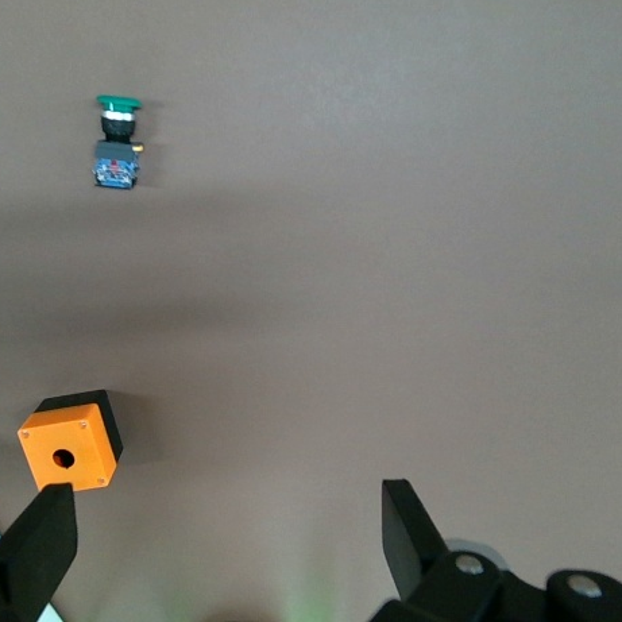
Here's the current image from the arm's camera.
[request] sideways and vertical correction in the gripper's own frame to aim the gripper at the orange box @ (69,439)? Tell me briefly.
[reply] Move 176 millimetres to the left and 115 millimetres down.
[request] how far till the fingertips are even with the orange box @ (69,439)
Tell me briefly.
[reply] Roughly 335 millimetres.
